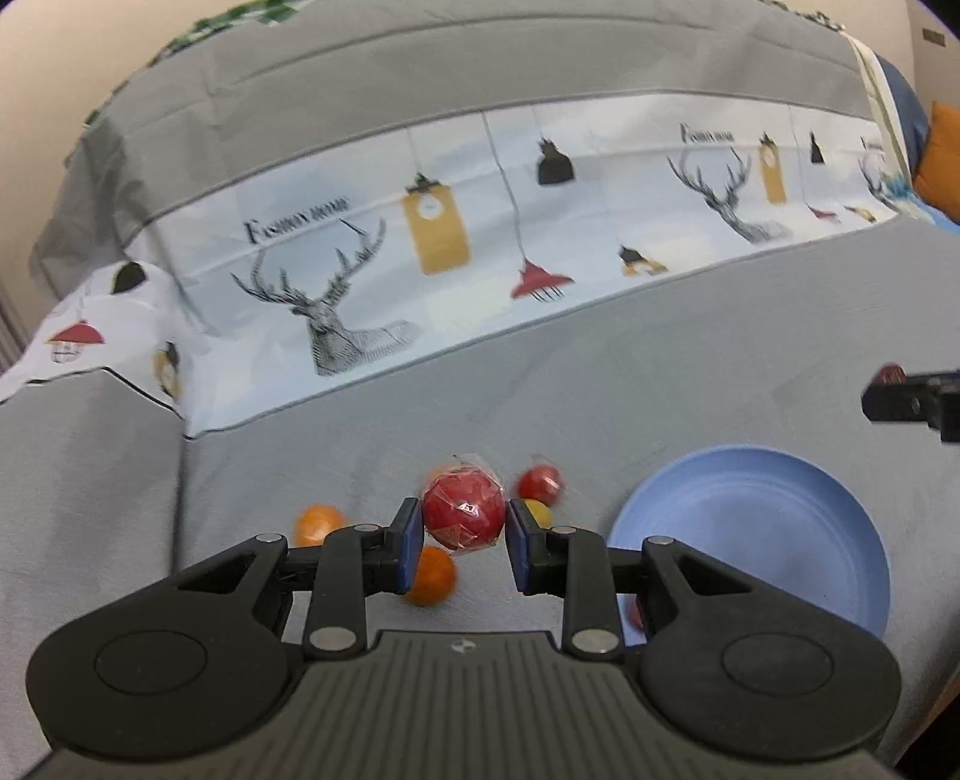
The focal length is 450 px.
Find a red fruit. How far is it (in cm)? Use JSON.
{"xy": [541, 483], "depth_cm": 29.6}
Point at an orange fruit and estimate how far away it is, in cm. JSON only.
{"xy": [435, 581], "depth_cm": 25.0}
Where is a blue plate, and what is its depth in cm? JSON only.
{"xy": [768, 513], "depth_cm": 25.0}
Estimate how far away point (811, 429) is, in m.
0.292
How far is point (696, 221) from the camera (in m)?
0.567
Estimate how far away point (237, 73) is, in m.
0.371
